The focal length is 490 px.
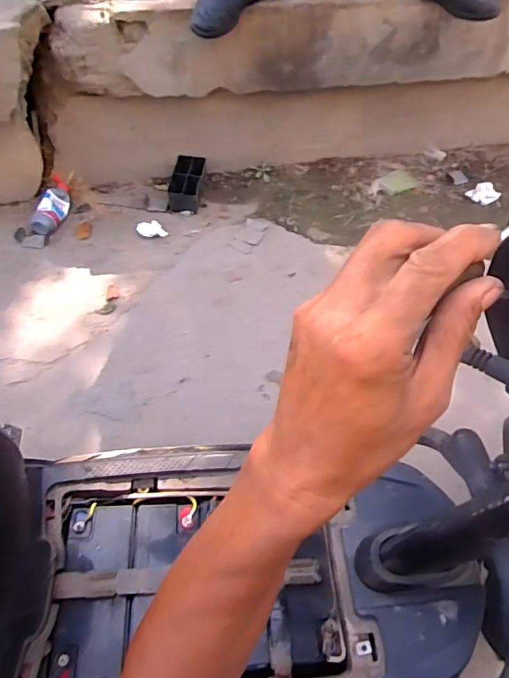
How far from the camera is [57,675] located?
47.7cm

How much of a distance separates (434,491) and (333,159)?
132.0 cm

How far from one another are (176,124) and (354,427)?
1.421 meters

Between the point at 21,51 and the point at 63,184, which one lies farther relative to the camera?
the point at 63,184

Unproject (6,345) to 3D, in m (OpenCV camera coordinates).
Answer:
(-0.589, 0.014, 1.158)

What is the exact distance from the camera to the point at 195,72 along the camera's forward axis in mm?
1308

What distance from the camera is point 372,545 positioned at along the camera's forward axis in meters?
0.540

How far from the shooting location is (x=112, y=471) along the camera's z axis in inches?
23.39

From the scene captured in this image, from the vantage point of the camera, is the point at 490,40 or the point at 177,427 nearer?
the point at 177,427

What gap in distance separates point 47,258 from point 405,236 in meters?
1.308

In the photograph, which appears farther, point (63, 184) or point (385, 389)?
point (63, 184)

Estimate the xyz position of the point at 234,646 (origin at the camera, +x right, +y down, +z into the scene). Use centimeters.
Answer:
(-1.3, 20.3, 32.2)

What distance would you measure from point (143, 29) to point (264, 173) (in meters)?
0.558

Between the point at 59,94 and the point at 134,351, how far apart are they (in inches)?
29.71

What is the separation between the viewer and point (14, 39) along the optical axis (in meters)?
1.056

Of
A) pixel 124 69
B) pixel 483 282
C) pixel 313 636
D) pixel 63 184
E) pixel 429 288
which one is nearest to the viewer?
pixel 429 288

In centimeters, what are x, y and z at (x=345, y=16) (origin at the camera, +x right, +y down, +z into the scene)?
(23.0, -81.7, 123.6)

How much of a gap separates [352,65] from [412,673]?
139.1 cm

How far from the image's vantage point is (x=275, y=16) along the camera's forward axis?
120.8 centimetres

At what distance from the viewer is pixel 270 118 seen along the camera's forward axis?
5.126 feet

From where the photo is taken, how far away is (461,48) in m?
1.302

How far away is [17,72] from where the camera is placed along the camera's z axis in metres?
1.107

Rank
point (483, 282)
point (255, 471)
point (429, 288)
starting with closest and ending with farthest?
point (429, 288), point (483, 282), point (255, 471)
